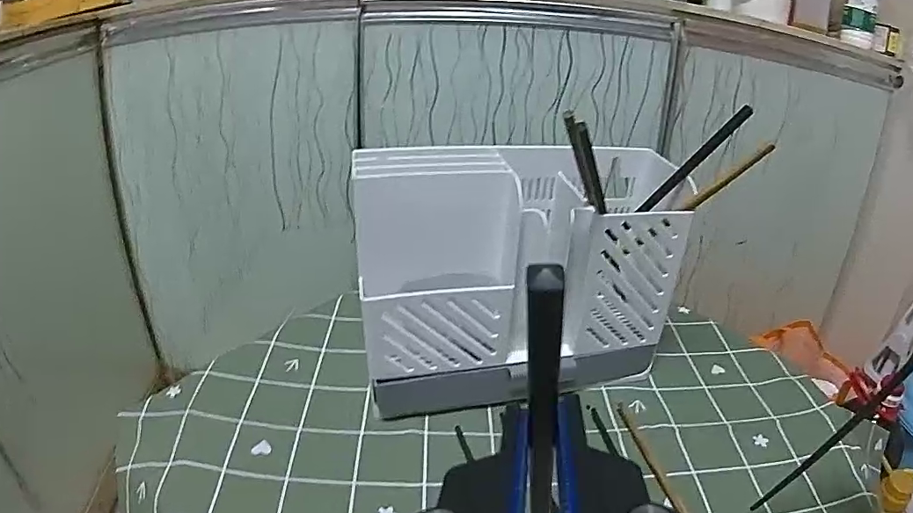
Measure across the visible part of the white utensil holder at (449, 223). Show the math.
Actual size ≈ 23.7 cm
Edges: (360, 284), (681, 261)
Apparent size = √((681 - 360)² + (284 - 261)²) = 322 px
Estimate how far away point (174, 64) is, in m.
0.627
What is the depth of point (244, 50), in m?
0.641
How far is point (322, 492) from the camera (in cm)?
32.6
